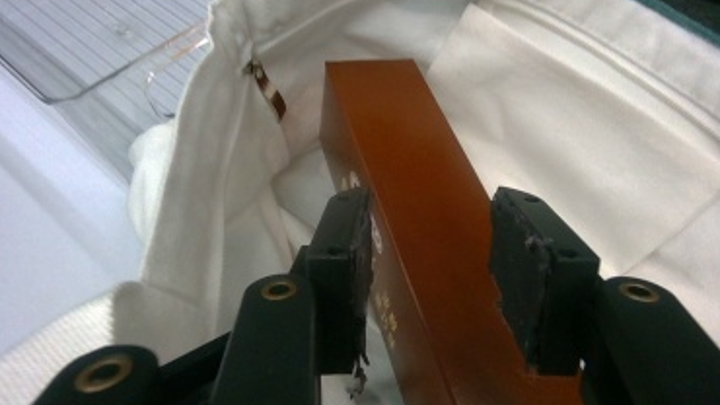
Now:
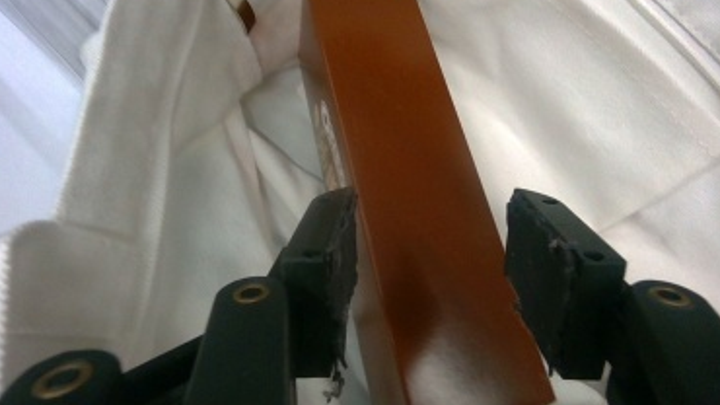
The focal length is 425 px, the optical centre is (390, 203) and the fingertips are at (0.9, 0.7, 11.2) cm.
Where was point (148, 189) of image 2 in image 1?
[209, 257]
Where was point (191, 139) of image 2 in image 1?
[233, 216]
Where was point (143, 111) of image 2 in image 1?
[204, 187]
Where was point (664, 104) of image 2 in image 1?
[659, 147]
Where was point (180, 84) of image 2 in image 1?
[229, 165]
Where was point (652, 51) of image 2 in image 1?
[640, 103]
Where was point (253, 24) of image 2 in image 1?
[284, 112]
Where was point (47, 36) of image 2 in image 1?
[96, 144]
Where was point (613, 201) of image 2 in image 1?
[631, 242]
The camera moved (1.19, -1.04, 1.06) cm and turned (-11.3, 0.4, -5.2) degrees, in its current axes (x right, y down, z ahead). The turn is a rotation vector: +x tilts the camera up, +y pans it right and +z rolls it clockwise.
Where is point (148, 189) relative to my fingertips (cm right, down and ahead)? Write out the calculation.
Same point in image 1: (209, 257)
Lens distortion: small
With the camera's turn undone = (209, 257) rotated by (11.3, -0.4, 5.2) degrees = (205, 156)
Shift in x = 205 − 148 = 57 px
Pixels from centre = 205 − 390 = -185 px
Depth = (focal length × move right − pixels from centre × move ahead) / shift = (425 × 1.19 − (-185) × 1.06) / 57 = (505.75 − (-196.1)) / 57 = 701.85 / 57 = 12.3 cm
Right of the camera = (x − centre x) × depth / focal length = (148 − 390) × 12.3 / 425 = -7.0 cm
Down from the camera = (y − centre y) × depth / focal length = (189 − 203) × 12.3 / 425 = -0.4 cm
Offset = (right, down, depth) − fingertips = (-7.0, -0.4, 12.3) − (0.9, 0.7, 11.2) = (-7.9, -1.1, 1.1) cm
Between the fingers? no
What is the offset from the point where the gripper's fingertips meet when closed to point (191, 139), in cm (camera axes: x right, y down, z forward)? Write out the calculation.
Same point in image 1: (233, 216)
Lens distortion: small
With the camera's turn undone = (233, 216) rotated by (11.3, -0.4, 5.2) degrees = (230, 117)
Shift in x = 230 − 191 = 39 px
Pixels from centre = 230 − 390 = -160 px
Depth = (focal length × move right − pixels from centre × move ahead) / shift = (425 × 1.19 − (-160) × 1.06) / 39 = (505.75 − (-169.6)) / 39 = 675.35 / 39 = 17.3 cm
Right of the camera = (x − centre x) × depth / focal length = (191 − 390) × 17.3 / 425 = -8.1 cm
Down from the camera = (y − centre y) × depth / focal length = (139 − 203) × 17.3 / 425 = -2.6 cm
Offset = (right, down, depth) − fingertips = (-8.1, -2.6, 17.3) − (0.9, 0.7, 11.2) = (-9.0, -3.3, 6.1) cm
Between the fingers? no
